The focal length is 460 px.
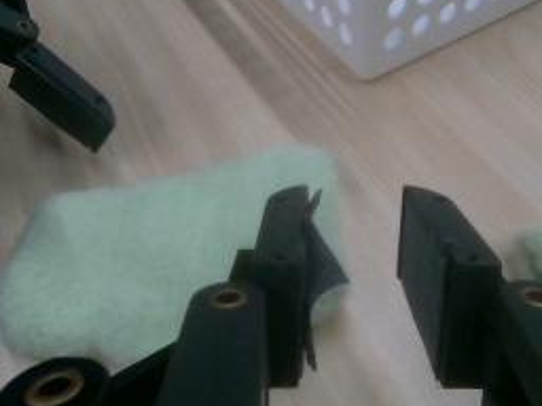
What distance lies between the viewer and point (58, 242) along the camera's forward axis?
0.534 ft

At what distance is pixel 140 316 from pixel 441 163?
12.4cm

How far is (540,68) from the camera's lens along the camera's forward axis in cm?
20.0

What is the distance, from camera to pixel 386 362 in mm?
143

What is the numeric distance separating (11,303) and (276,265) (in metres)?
0.122

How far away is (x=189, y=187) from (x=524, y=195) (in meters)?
0.125

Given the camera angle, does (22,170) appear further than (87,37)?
No

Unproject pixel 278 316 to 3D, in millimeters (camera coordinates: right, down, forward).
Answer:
(1, 17, 71)

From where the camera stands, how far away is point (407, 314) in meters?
0.150

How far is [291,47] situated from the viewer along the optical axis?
227 mm

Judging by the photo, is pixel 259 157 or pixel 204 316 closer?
pixel 204 316

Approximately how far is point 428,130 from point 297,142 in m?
0.056

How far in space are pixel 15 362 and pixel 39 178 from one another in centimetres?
7.7

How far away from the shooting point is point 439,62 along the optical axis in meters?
0.209

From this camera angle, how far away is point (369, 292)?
15.6cm

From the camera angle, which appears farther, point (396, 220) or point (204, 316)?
point (396, 220)

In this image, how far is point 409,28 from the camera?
189 mm

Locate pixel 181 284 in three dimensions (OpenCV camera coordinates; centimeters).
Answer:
(-2.7, 2.5, 14.3)

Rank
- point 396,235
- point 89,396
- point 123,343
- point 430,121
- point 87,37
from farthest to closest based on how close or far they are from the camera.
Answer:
1. point 87,37
2. point 430,121
3. point 396,235
4. point 123,343
5. point 89,396

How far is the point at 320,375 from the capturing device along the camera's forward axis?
0.471 feet

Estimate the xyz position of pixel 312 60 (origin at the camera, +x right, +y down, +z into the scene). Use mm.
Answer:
(20, -69, 220)

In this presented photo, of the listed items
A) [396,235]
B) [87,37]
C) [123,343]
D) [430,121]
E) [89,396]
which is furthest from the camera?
[87,37]

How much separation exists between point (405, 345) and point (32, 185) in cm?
16.1
